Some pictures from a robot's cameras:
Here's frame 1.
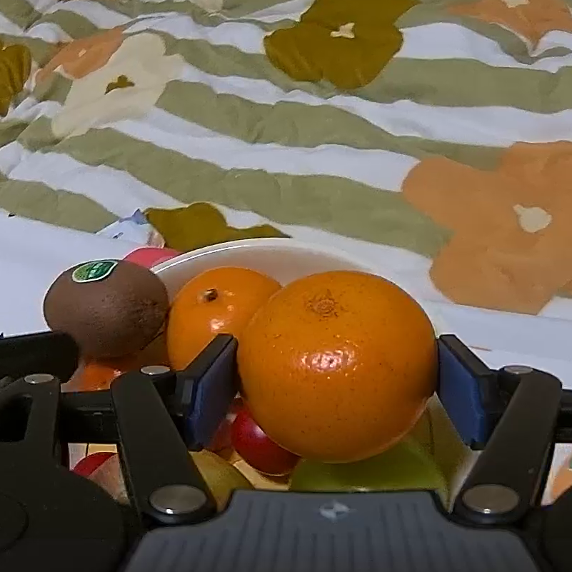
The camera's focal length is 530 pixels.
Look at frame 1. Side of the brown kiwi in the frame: left.
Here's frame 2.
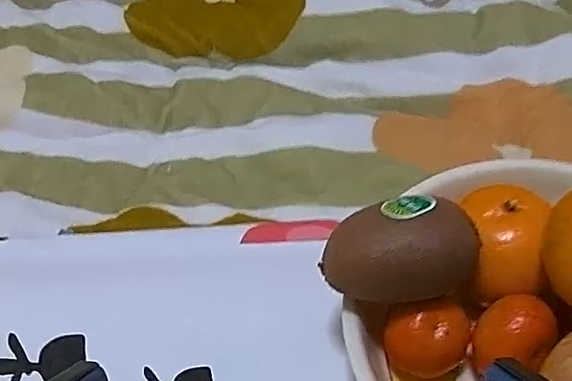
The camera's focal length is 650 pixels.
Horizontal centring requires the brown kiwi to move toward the left.
